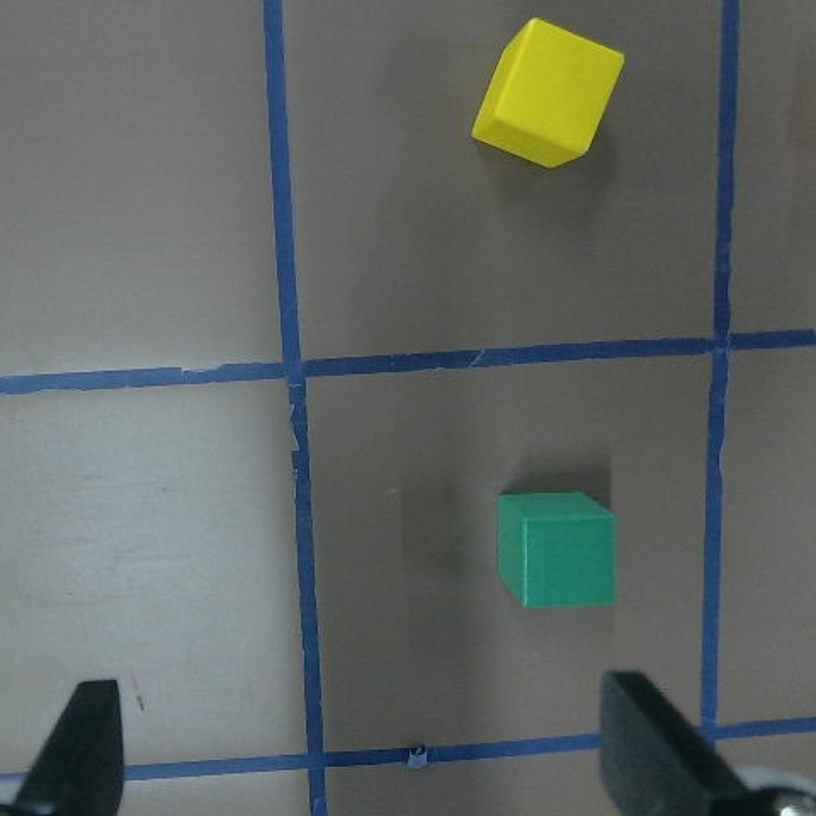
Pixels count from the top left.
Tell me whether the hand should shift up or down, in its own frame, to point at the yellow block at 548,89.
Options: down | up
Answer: up
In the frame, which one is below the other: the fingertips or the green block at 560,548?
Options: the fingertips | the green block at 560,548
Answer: the fingertips
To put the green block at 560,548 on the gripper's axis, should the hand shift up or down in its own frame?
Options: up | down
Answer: down
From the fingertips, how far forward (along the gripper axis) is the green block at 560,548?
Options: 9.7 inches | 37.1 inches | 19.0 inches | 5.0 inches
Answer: 9.7 inches
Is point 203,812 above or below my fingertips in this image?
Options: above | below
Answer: below
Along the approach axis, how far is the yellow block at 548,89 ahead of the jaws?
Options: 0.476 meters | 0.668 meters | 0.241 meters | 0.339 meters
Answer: 0.241 meters
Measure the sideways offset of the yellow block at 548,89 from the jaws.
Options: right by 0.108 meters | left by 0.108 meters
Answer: right by 0.108 meters
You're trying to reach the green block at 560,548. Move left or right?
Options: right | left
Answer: right
